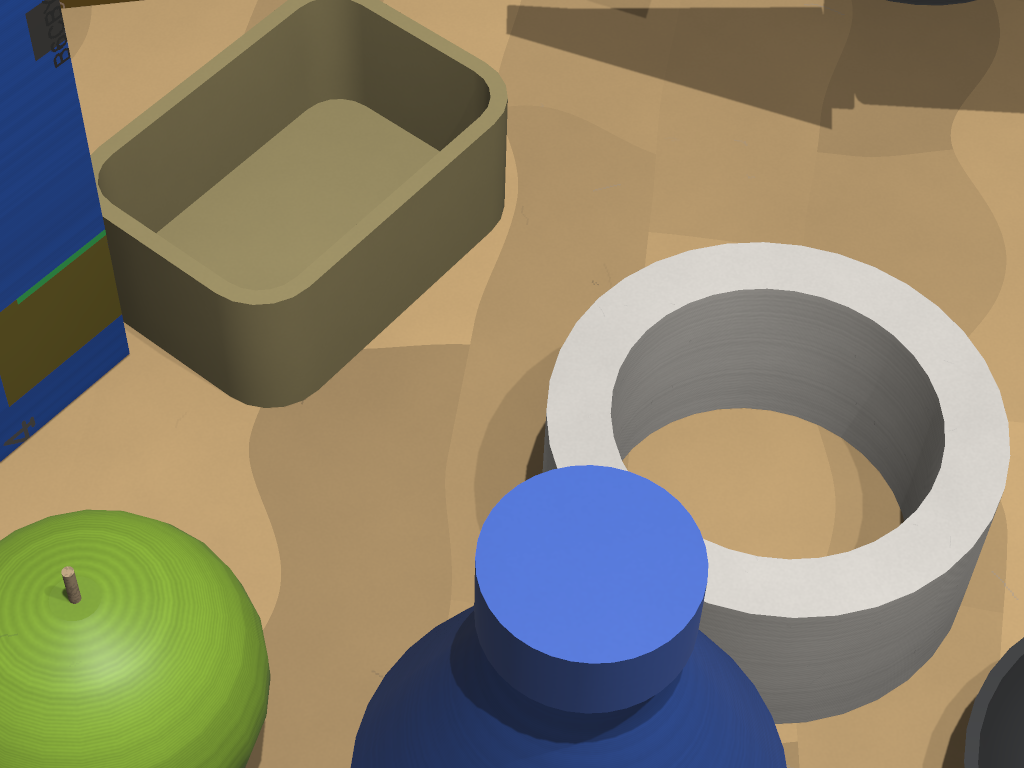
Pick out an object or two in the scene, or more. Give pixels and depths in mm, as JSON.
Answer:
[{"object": "tray", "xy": [295, 188], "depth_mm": 573}]

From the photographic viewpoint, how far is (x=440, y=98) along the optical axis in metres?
0.566

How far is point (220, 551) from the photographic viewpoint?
50.6cm

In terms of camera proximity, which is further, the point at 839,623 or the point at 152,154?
the point at 152,154

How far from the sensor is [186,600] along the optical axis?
0.425 metres

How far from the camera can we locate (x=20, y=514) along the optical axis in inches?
20.11

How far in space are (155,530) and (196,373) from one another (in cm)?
10.5

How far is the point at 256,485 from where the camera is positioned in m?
0.517

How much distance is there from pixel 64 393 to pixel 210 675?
5.06 inches

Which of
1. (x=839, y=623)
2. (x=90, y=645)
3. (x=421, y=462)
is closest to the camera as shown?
(x=90, y=645)

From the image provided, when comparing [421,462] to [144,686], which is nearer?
[144,686]

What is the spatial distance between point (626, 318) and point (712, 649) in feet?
0.629

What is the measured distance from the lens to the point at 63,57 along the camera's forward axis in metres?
0.454

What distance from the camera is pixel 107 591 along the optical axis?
420 millimetres

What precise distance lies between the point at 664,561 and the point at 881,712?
0.760 ft

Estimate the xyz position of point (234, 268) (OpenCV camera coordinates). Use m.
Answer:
(-0.074, -0.031, 0.556)

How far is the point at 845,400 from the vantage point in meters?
0.519

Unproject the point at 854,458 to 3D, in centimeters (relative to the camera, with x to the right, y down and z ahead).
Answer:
(8.6, 1.9, 52.7)
